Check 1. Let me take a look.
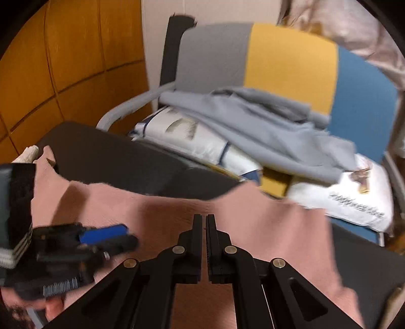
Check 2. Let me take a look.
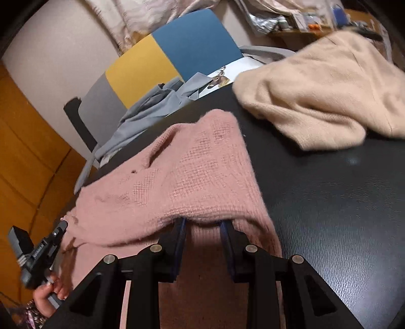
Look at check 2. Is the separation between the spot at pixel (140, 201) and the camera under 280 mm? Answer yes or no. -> Yes
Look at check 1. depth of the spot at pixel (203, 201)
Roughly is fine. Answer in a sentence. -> Looking through the camera, the spot at pixel (203, 201) is about 175 mm away.
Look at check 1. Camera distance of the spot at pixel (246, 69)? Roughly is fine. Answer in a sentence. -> The spot at pixel (246, 69) has a depth from the camera of 502 mm.
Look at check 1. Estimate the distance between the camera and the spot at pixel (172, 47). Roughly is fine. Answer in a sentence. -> Relative to the camera, the spot at pixel (172, 47) sits at a depth of 636 mm.
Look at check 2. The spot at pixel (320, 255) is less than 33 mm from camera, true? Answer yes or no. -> No
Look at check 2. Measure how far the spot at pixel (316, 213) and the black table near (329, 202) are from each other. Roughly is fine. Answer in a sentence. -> Between the spot at pixel (316, 213) and the black table near (329, 202), the distance is 16 mm.
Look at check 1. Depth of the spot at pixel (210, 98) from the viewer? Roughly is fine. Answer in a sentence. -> Measured from the camera, the spot at pixel (210, 98) is 516 mm away.
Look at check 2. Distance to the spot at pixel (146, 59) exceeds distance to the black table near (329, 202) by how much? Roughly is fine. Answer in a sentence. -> The extra depth of the spot at pixel (146, 59) over the black table near (329, 202) is 546 mm.
